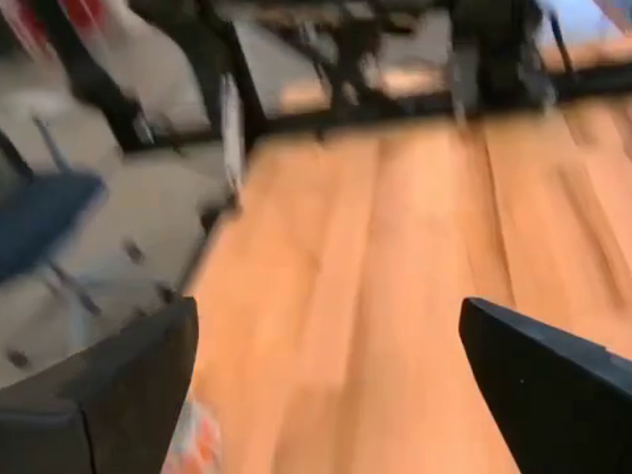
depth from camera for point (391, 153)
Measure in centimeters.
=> 59.1
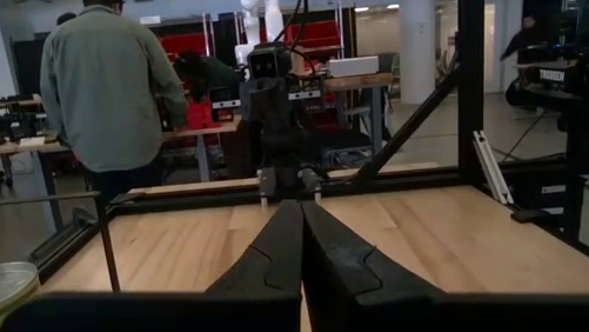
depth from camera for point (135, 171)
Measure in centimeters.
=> 197.5
